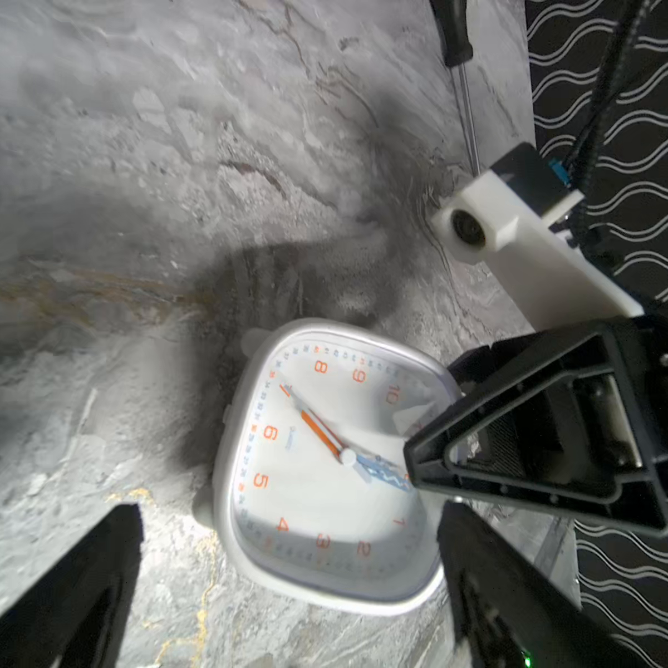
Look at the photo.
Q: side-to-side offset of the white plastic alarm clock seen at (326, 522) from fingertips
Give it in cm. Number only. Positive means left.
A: -1.2
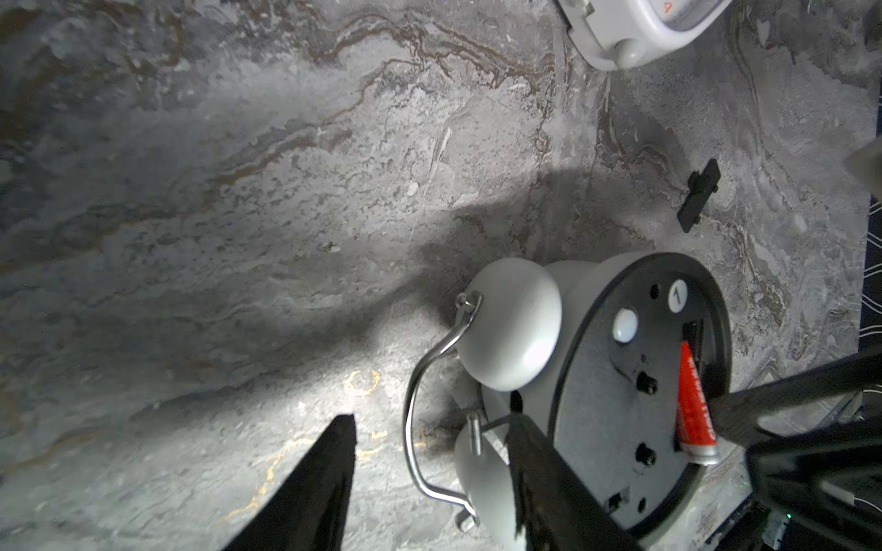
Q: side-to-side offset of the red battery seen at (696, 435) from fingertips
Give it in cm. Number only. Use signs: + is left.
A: -11.4
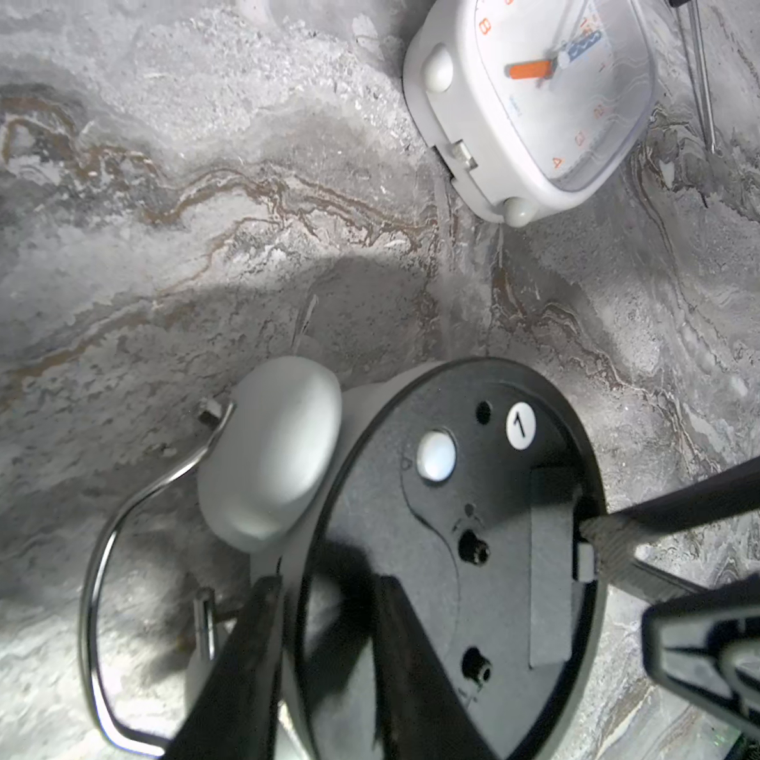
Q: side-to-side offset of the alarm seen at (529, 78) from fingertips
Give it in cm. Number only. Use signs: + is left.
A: -6.9
